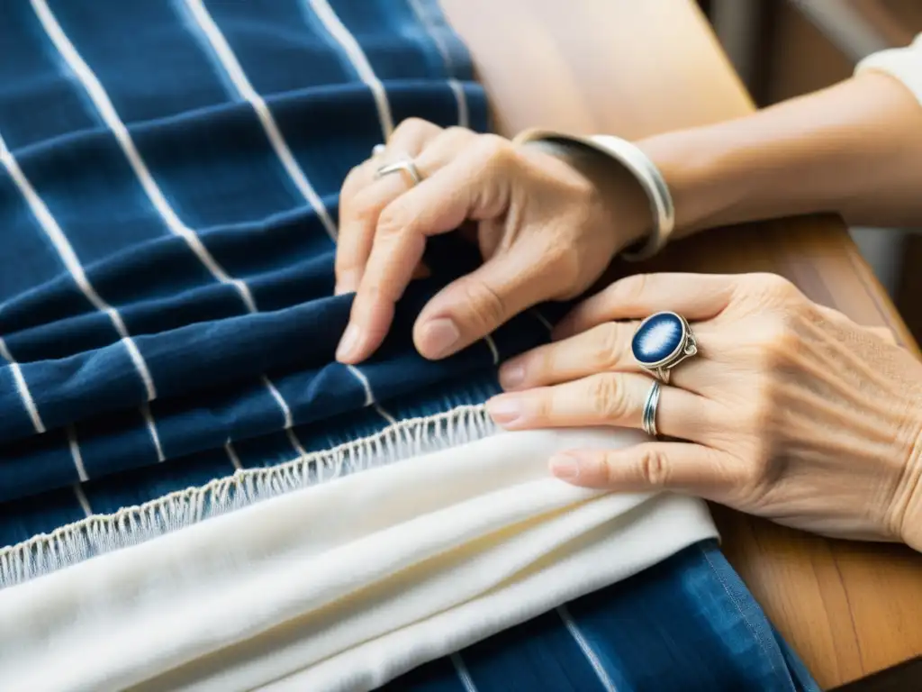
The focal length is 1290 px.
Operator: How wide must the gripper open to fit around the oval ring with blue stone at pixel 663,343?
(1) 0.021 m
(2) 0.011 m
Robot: 1
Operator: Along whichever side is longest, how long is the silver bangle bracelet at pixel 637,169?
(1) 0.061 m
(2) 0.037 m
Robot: 1
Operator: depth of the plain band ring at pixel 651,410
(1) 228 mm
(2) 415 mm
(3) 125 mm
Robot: 2
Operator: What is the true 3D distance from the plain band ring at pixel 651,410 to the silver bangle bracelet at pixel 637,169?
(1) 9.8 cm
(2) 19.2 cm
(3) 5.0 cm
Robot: 1
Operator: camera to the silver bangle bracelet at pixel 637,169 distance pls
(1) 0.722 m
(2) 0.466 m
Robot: 2
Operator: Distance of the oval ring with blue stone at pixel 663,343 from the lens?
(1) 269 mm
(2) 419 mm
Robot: 2
